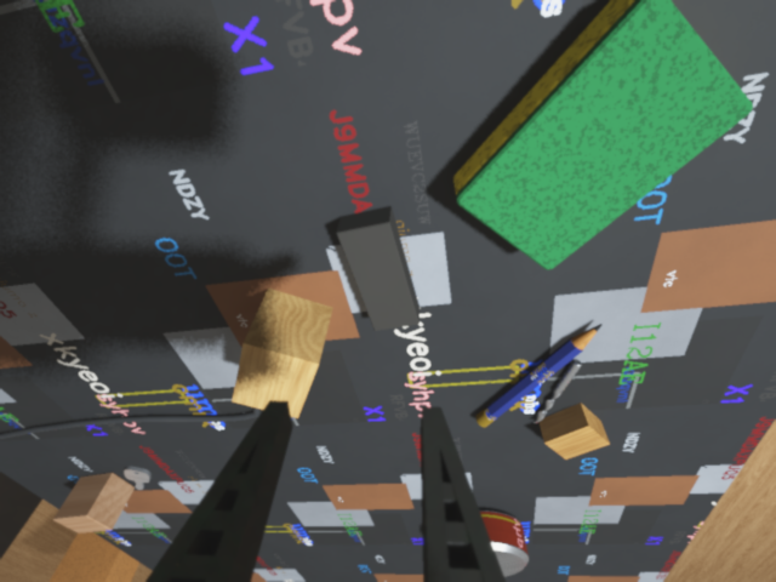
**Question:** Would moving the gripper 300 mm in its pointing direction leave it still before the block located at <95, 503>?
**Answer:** No.

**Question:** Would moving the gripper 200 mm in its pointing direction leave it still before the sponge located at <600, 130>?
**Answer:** No.

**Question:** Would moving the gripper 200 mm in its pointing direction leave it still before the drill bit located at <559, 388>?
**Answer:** No.

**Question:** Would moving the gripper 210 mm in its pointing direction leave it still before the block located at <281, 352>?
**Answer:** No.

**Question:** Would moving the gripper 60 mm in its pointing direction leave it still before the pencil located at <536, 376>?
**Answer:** Yes.

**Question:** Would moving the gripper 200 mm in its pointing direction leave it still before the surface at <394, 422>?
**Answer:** No.

